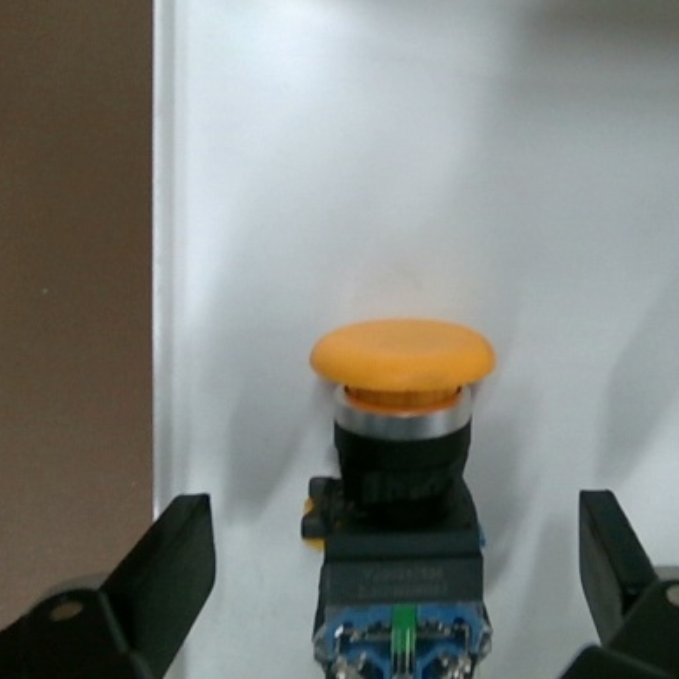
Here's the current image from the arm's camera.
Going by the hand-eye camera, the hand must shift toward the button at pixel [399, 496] up.
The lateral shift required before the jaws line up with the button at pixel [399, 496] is 3 mm right.
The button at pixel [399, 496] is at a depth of 134 mm.
